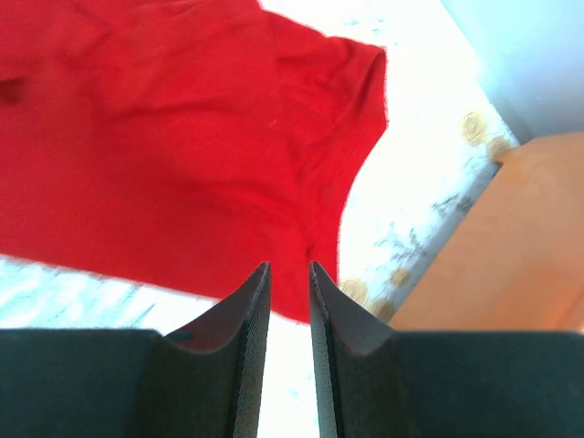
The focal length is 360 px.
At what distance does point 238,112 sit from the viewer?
0.902ft

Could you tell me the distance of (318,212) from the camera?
1.010ft

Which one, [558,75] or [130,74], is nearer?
[130,74]

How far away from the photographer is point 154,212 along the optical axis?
0.265m

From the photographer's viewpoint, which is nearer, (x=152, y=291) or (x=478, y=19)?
(x=152, y=291)

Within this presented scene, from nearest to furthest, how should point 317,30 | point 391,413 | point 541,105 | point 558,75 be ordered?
1. point 391,413
2. point 317,30
3. point 558,75
4. point 541,105

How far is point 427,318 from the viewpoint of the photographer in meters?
0.291

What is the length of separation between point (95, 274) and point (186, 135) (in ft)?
0.402

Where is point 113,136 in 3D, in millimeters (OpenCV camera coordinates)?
(-127, -61, 252)

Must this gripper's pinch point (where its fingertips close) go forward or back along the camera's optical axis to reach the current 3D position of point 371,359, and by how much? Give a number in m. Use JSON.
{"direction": "back", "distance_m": 0.106}

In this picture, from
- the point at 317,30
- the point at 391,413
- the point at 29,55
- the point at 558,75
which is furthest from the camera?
the point at 558,75

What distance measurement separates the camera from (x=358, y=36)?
298 mm

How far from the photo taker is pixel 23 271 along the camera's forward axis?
24.8 centimetres

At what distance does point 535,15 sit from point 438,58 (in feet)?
0.245

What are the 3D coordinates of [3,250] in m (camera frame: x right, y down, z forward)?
(-0.195, 0.018, 0.239)

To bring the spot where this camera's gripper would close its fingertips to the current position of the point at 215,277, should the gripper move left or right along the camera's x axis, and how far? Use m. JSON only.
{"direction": "left", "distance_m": 0.059}

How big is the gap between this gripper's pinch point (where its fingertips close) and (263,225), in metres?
0.144

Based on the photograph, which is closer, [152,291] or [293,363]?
[152,291]

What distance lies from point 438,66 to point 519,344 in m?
0.349

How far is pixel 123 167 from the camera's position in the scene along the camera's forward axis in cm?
25.6

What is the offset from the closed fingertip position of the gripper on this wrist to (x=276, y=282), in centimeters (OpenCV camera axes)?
(-1.2, 3.0, 14.9)

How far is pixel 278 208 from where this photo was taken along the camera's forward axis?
0.294 metres

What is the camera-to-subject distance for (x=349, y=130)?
306 mm

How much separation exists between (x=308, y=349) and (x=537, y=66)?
12.83 inches

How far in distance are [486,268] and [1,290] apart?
1.160ft

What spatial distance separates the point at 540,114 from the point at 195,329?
0.401 m

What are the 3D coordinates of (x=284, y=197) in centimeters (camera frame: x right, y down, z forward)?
(-0.7, -2.1, 29.3)
